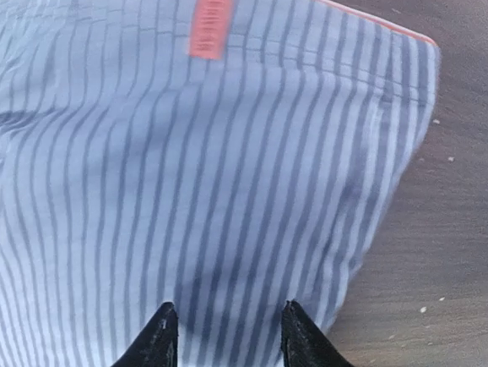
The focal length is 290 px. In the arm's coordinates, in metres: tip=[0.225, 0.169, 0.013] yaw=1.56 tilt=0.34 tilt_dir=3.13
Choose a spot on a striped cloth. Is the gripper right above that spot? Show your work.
Striped cloth: at (143, 163)
Spot straight below the gripper: (230, 310)
Gap right in the image ≈ -0.028 m
Gap up in the image ≈ 0.055 m
Image right, in the arm's axes = (cos(yaw), sin(yaw)) = (cos(1.56), sin(1.56)) = (0.011, 1.000)
Image up, in the arm's axes = (-sin(yaw), cos(yaw)) = (-1.000, 0.011)
Move = gap right · image right + gap up · image up = -0.028 · (0.011, 1.000) + 0.055 · (-1.000, 0.011) = (-0.055, -0.027) m
Target = tip + move = (0.225, 0.169) + (-0.055, -0.027) = (0.170, 0.142) m
Distance to move = √((-0.055)² + (-0.027)²) = 0.061 m
Lined up (within 0.02 m)? 0.061 ≥ 0.02, so no
